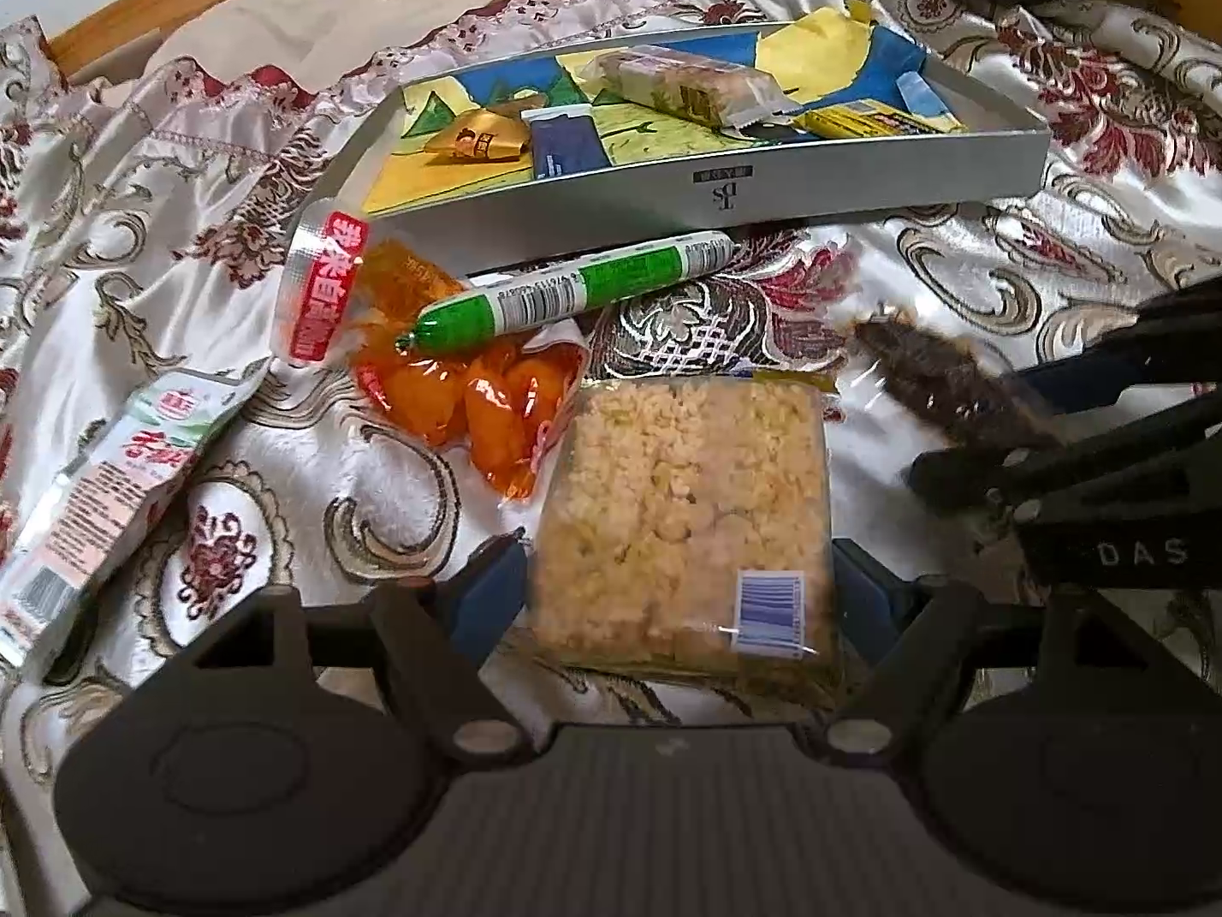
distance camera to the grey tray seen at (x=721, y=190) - 241 millimetres
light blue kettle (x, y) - no light blue kettle in view
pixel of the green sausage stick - (x=576, y=297)
